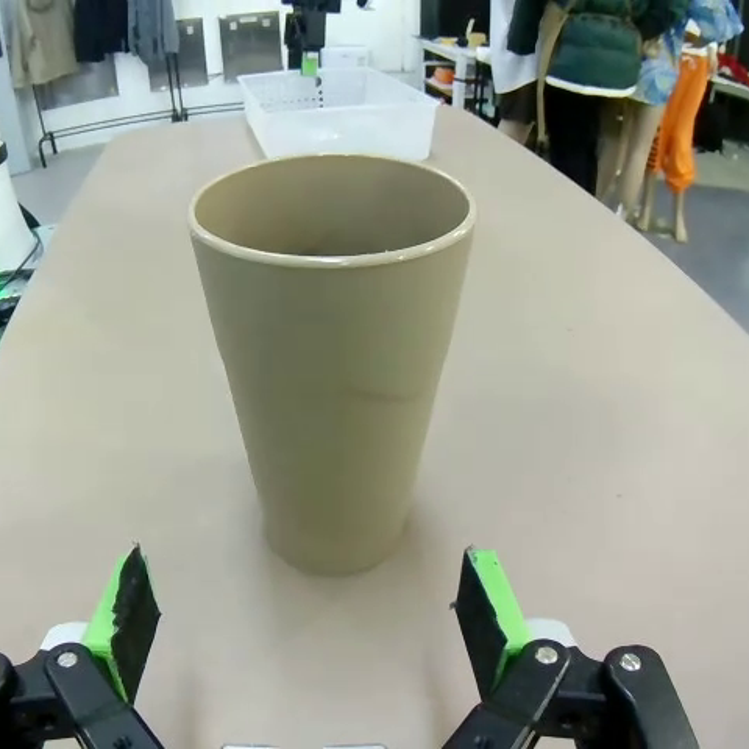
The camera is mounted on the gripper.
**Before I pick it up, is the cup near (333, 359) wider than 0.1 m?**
no

